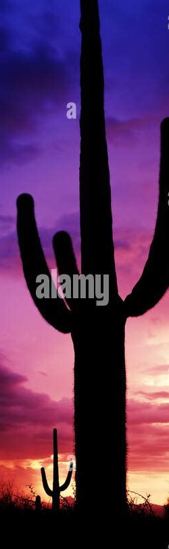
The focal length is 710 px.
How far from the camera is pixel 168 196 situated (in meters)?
7.17

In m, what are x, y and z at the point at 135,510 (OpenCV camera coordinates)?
(0.70, 3.22, 9.55)

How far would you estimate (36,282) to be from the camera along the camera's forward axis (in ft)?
24.5

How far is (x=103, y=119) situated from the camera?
24.7 feet

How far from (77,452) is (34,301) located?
169cm

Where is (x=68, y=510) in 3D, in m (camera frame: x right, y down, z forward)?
(-0.22, 3.23, 9.55)

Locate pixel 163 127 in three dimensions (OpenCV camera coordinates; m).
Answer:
(0.80, -1.49, 7.39)

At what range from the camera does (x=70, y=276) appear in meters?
7.57

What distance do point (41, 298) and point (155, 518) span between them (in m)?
3.88

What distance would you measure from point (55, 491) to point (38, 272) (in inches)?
435

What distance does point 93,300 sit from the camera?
276 inches

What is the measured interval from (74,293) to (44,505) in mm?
4499

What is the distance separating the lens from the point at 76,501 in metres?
6.63

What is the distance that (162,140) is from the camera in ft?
24.2

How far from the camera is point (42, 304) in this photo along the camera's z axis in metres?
7.28

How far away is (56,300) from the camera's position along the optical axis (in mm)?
7228
